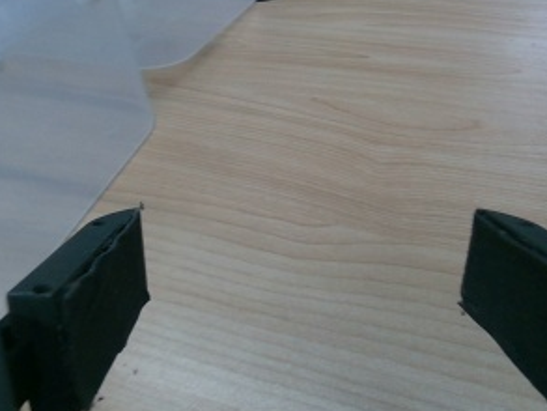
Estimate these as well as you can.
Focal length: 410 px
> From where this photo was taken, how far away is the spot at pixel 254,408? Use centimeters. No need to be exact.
14
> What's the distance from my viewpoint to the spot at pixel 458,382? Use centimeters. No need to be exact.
14
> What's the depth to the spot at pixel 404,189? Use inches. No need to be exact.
8
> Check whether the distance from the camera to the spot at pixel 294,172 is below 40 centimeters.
yes
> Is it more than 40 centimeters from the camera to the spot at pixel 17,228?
no
